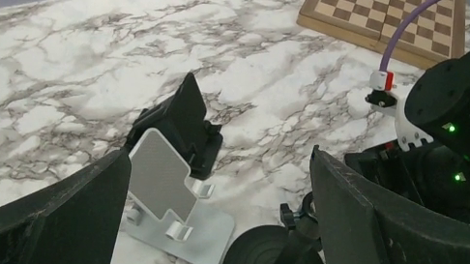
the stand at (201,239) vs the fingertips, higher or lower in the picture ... lower
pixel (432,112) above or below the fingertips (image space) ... above
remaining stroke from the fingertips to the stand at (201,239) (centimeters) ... 7.7
